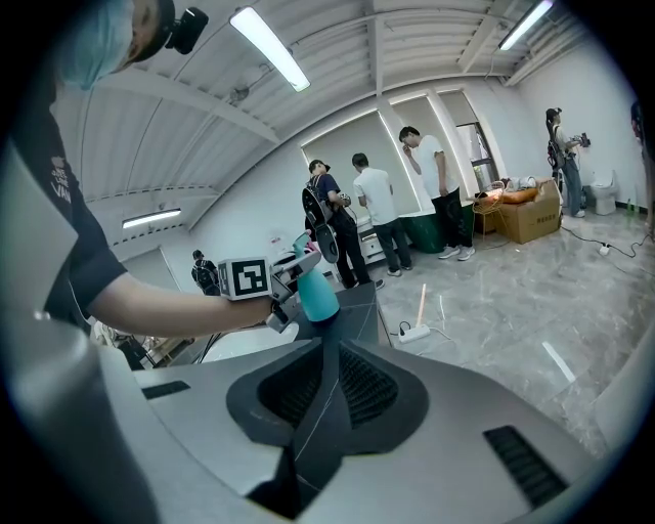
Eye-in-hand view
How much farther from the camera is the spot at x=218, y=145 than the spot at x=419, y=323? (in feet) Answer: Roughly 2.3 feet
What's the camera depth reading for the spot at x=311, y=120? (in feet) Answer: Roughly 6.9 feet
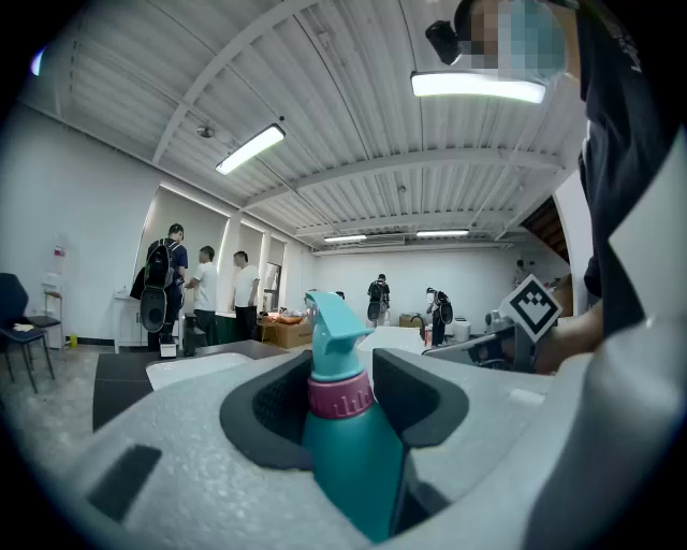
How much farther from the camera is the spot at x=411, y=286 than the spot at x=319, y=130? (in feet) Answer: Roughly 10.0 feet
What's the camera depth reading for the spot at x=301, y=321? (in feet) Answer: Roughly 10.6 feet
